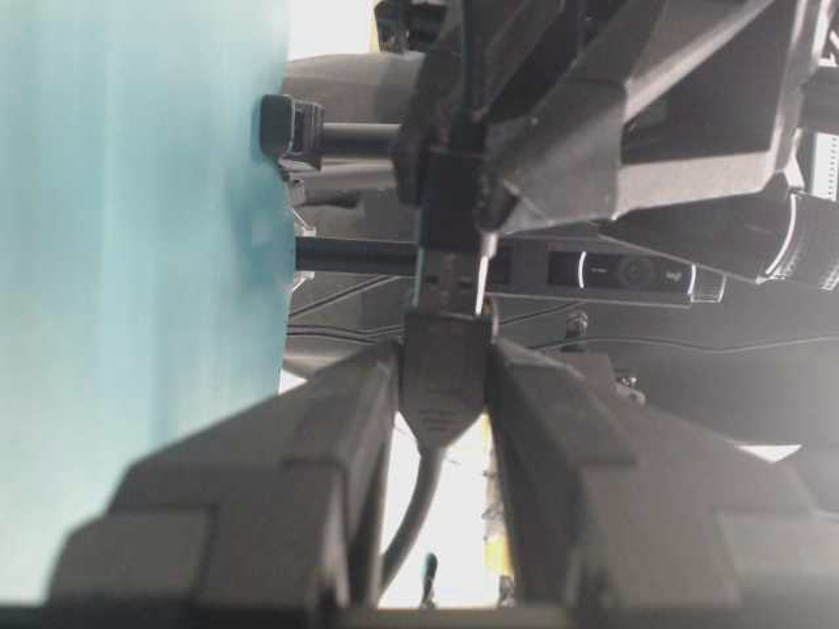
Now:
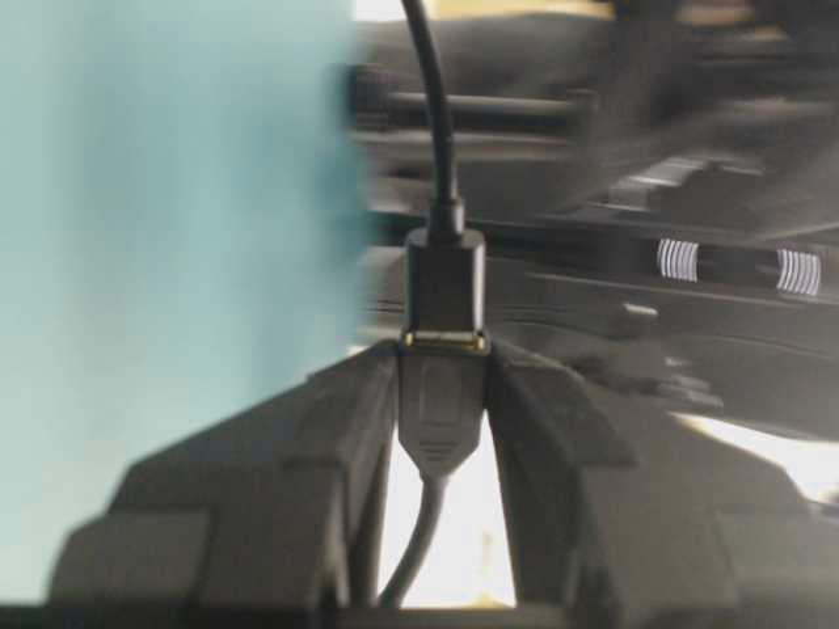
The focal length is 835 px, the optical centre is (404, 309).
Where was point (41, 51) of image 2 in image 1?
out of view
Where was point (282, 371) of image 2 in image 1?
[202, 397]
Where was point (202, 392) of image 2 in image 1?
[118, 419]
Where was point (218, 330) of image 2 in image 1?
[132, 358]
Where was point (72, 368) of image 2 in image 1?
out of view
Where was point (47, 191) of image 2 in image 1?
out of view
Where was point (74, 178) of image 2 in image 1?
out of view
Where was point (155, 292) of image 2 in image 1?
[63, 321]
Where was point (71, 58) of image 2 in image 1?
out of view
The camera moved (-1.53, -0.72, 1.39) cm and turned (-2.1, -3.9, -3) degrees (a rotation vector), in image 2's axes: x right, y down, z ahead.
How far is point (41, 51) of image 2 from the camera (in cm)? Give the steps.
In image 1: out of view, so can't triangulate
Depth by eye ~ 24.9 cm
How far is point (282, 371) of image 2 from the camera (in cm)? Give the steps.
In image 1: (202, 397)
Lens distortion: small
With the camera's turn undone = (202, 397) rotated by (2.1, 3.9, 3) degrees = (258, 356)
Parallax in x = 258 - 282 = -24 px
Pixels from centre = 258 - 404 = -146 px
Depth = (focal length * move right - pixels from centre * move ahead) / parallax = (835 * (-1.53) - (-146) * 1.39) / (-24) = (-1277.55 - (-202.94)) / (-24) = -1074.61 / (-24) = 44.8 cm
